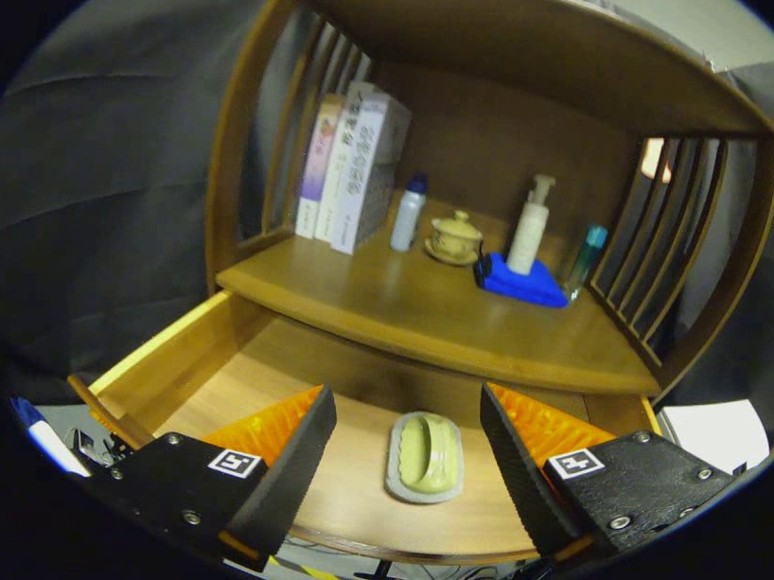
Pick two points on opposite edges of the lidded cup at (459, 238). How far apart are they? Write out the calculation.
Real size ≈ 8.3 cm
Edge pixels: (430, 229), (481, 246)
Apparent size = √((481 − 430)² + (246 − 229)²) = 54 px
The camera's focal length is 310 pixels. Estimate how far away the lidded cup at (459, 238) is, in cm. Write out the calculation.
Distance from the camera = focal length × real size / apparent size = 310 × 8.3 / 54 = 47.6 cm
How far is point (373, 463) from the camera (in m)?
0.234
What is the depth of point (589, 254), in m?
0.445
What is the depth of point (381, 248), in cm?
47.5
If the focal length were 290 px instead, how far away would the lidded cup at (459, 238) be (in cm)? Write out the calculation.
Distance from the camera = focal length × real size / apparent size = 290 × 8.3 / 54 = 44.6 cm
